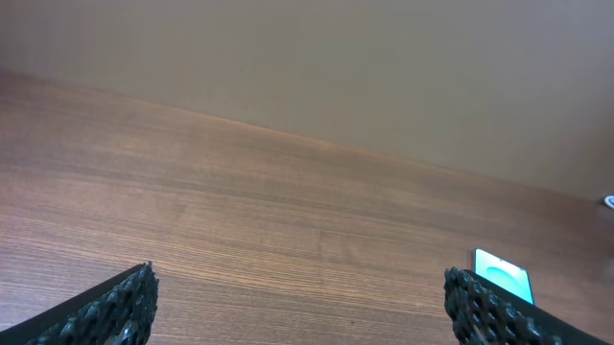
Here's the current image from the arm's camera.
Tell the distance of the fingers tips to the phone.
(1) 40 centimeters
(2) 66 centimeters
Answer:
1
